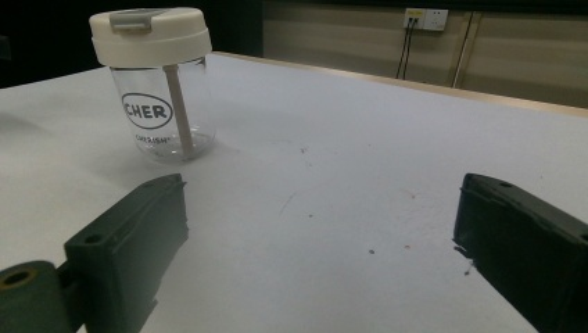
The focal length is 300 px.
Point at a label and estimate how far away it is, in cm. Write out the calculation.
Position in the image: (147, 110)
Edges: (125, 111), (172, 111)
Apparent span = 172 − 125 = 47 px
Actual span ≈ 3.8 cm
Distance = focal length × actual span ÷ apparent span = 300 × 3.8 ÷ 47 = 24.3 cm
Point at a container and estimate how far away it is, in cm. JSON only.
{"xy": [151, 42], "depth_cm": 20.0}
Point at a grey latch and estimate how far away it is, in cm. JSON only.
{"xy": [131, 20], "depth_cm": 19.2}
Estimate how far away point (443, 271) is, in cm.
16.2
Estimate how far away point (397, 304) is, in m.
0.147
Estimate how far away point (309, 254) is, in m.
0.174
